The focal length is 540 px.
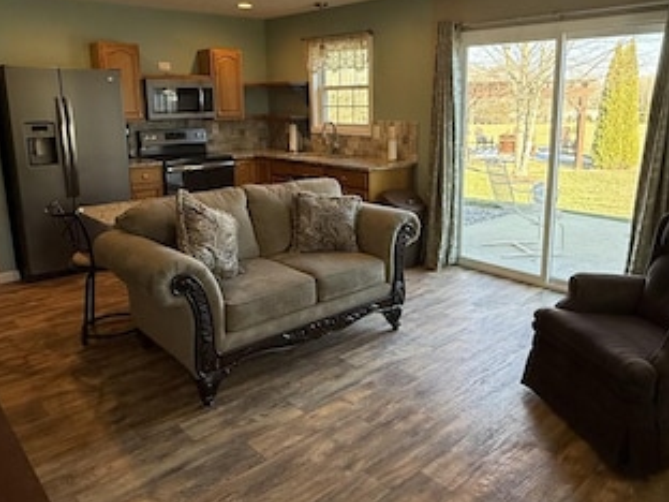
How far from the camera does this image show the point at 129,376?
3.16 m

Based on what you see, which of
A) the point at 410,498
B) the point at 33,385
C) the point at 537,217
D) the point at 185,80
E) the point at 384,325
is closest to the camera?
the point at 410,498

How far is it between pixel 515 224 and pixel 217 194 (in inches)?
110

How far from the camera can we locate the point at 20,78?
435 centimetres

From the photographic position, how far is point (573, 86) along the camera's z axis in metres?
3.94

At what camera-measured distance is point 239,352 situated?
9.63 feet

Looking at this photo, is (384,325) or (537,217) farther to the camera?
(537,217)

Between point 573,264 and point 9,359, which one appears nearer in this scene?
point 9,359

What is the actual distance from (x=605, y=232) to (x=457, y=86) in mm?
1729

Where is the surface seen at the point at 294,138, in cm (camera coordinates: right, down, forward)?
(-43, -133, 622)

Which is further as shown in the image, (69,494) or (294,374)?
(294,374)

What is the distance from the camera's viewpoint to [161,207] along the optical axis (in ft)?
10.6

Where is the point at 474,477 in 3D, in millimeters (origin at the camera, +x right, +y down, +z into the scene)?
(591, 922, 2280)

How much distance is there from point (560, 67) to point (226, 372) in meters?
3.21

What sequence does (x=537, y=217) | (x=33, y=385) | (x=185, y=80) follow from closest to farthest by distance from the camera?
(x=33, y=385), (x=537, y=217), (x=185, y=80)

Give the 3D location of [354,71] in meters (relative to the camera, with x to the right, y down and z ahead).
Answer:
(0.23, -1.88, 5.50)

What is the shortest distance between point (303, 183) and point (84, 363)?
1.76 metres

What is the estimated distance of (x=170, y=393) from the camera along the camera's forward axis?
298 cm

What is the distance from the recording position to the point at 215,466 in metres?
2.42

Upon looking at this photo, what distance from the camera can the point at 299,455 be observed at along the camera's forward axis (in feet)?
8.06

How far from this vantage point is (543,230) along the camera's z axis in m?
4.33

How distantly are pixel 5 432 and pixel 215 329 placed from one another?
4.41 feet

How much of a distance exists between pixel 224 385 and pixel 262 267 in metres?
0.70
